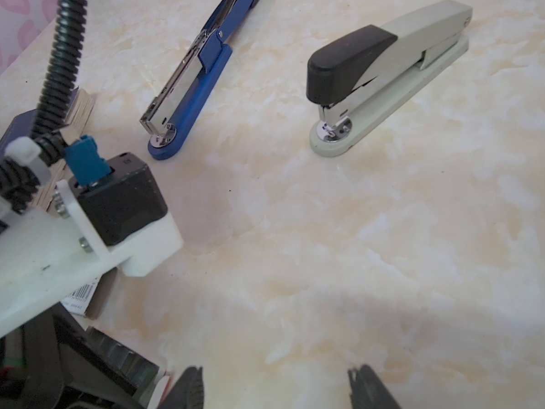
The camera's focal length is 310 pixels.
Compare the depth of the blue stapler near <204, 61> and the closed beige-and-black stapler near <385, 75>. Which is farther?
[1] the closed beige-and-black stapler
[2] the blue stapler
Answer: [2]
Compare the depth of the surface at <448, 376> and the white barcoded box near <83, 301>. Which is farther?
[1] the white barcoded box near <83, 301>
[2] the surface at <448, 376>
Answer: [1]
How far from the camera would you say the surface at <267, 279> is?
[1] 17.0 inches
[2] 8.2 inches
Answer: [2]
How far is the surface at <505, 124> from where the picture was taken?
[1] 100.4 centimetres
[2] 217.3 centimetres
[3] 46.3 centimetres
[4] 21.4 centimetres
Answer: [4]
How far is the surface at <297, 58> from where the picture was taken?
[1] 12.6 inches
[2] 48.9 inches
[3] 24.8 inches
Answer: [1]
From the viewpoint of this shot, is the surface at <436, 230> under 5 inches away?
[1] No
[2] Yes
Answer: [1]
